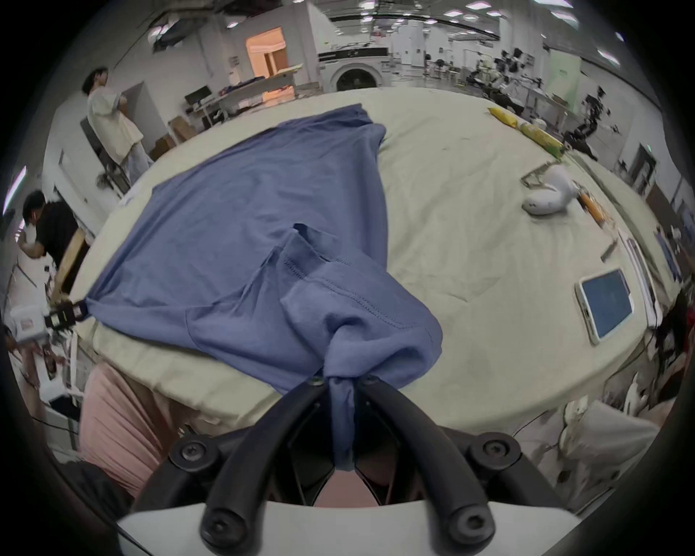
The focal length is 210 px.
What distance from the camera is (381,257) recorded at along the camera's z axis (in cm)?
19.0

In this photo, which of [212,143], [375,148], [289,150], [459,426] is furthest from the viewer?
[212,143]

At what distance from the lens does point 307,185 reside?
0.20 meters

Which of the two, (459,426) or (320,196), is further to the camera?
(320,196)

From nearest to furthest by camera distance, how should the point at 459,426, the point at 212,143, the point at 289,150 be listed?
the point at 459,426 → the point at 289,150 → the point at 212,143

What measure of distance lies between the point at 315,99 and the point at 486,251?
0.88 meters

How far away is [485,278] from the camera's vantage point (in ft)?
0.54

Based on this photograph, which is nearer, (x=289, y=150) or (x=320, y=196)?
(x=320, y=196)

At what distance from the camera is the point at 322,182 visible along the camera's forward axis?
0.633 ft

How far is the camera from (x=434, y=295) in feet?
0.54

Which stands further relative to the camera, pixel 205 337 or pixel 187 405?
pixel 187 405

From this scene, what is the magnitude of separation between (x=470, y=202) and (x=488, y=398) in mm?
213

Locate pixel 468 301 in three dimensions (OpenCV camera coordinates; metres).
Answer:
(0.104, 0.020, 0.157)

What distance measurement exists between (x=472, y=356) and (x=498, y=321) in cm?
4.1

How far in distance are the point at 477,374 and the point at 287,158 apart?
40.3cm

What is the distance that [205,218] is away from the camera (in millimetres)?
257

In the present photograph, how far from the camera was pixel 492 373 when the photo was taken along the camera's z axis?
12.6 centimetres

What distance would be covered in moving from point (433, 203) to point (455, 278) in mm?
101

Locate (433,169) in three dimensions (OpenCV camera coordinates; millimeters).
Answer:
(123, -157, 254)

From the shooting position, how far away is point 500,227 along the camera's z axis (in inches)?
7.47

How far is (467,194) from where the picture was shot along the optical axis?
221 mm

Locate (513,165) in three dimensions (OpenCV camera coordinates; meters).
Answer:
(0.296, -0.202, 0.253)

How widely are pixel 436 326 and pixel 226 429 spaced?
21.1 cm
